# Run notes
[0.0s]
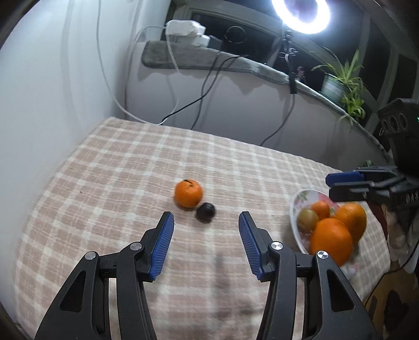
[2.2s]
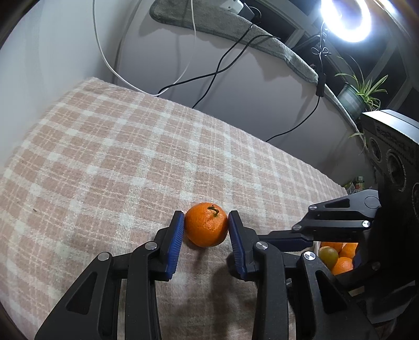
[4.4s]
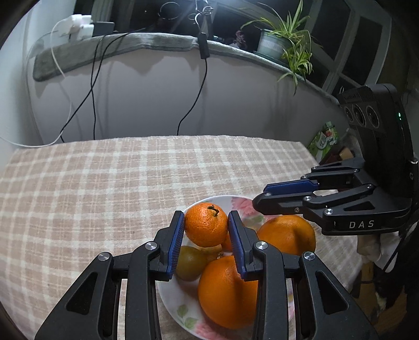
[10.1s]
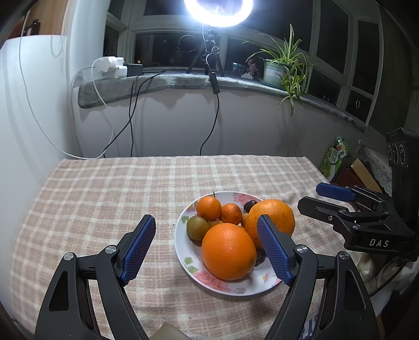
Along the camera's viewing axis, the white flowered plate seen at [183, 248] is 19.2 cm out.
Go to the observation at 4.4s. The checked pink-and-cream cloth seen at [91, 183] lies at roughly 19.4 cm from the camera.
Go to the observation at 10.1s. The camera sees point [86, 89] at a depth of 34.7 cm.
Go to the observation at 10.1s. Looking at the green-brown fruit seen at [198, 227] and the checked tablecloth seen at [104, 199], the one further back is the checked tablecloth.
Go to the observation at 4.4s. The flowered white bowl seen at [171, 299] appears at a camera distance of 10.8 cm.
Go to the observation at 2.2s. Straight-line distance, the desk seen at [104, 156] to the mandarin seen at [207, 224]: 11.7 cm.
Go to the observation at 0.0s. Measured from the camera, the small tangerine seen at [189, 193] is 19.5 cm away.
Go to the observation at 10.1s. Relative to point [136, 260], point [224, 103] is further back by 41.5 cm.
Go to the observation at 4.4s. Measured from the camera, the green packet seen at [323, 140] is 66.1 cm away.
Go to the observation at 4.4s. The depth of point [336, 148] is 62.6 cm.
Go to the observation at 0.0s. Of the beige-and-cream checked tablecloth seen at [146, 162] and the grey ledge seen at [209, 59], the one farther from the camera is the grey ledge.
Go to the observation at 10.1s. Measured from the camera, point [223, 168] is 39.4 cm away.
